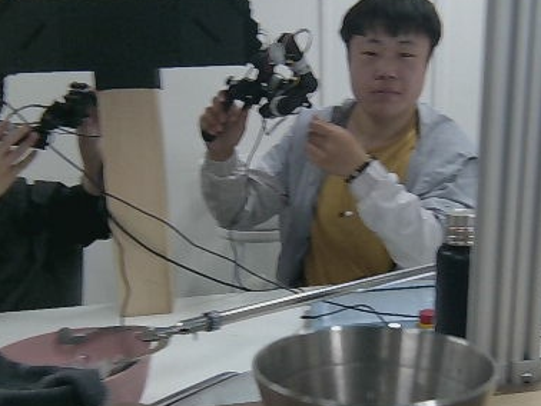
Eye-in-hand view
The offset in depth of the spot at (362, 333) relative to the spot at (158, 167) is -101.1 cm.
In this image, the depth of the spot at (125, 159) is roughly 114.7 cm.
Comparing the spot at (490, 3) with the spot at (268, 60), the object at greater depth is the spot at (268, 60).
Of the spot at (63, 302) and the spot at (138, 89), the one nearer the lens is the spot at (138, 89).
